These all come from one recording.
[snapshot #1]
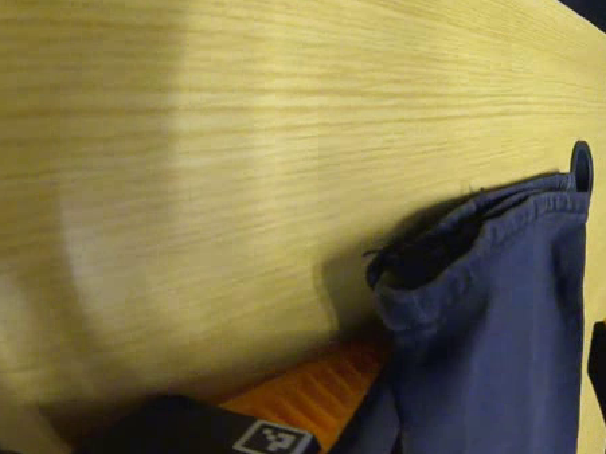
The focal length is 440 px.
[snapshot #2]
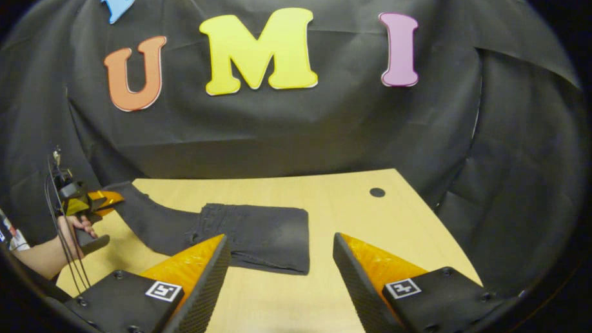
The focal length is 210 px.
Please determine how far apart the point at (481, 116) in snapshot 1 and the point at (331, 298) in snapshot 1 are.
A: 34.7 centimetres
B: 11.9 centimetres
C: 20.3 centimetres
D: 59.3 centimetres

B

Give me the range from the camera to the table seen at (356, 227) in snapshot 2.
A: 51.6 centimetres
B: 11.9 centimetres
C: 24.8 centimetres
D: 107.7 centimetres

A

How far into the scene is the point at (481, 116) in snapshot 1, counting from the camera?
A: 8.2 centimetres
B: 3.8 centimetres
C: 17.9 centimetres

C

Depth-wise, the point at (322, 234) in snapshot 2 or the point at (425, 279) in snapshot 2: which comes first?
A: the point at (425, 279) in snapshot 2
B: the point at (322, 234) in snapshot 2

A

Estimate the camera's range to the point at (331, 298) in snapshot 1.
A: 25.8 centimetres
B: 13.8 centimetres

B

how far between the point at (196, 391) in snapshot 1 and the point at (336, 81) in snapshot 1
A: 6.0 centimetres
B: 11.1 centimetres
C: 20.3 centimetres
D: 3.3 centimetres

B

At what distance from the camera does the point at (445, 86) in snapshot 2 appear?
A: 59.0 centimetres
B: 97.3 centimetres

A

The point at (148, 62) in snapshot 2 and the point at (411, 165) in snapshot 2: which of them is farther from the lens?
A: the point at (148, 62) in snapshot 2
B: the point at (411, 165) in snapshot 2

B

